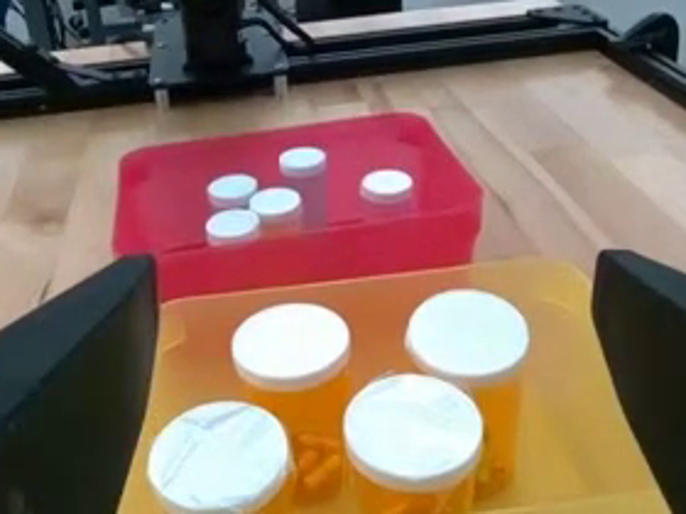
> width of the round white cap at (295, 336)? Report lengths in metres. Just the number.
0.045
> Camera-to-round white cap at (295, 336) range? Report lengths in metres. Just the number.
0.306
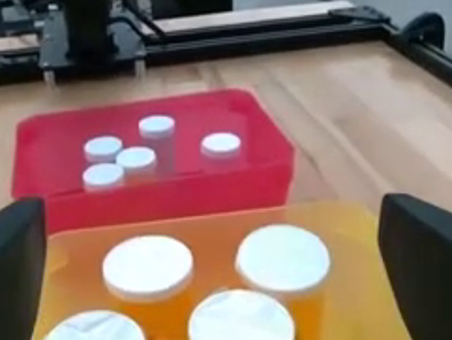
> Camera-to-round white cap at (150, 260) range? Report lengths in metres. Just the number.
0.307
